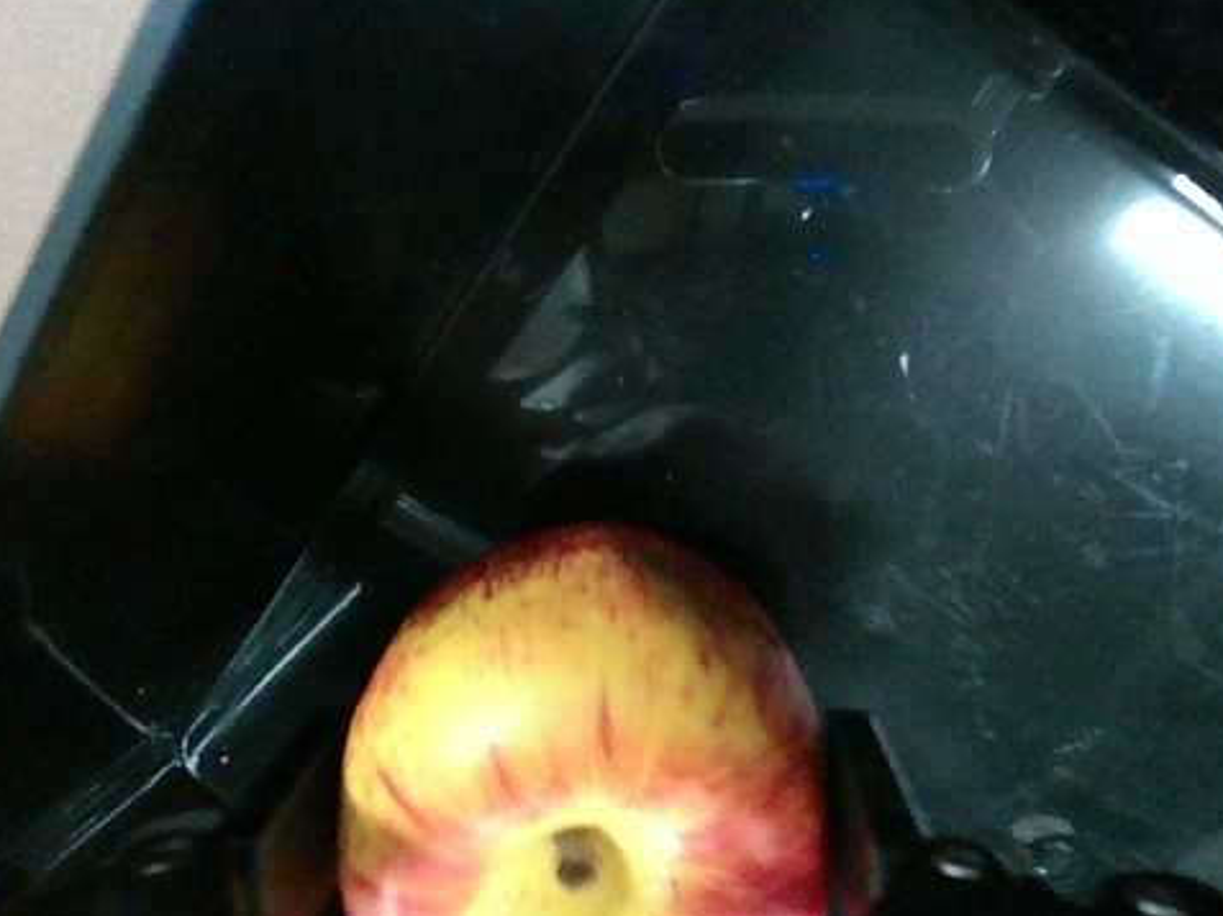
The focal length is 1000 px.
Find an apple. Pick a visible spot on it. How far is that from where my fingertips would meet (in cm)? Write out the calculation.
Where the fingertips would meet: pixel (589, 784), depth ≈ 16.4 cm
Apple: pixel (583, 796), depth ≈ 12.3 cm
Forward = object depth − fingertip depth = 12.3 − 16.4 = -4.1 cm
Right of the fingertips ≈ 0.2 cm
Down from the fingertips ≈ -1.4 cm
Straight-line distance = √(forward² + right² + down²) = √((-4.1)² + 0.2² + (-1.4)²) = 4.3 cm
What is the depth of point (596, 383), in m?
0.173
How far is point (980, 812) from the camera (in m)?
0.182
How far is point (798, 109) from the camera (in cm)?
15.6
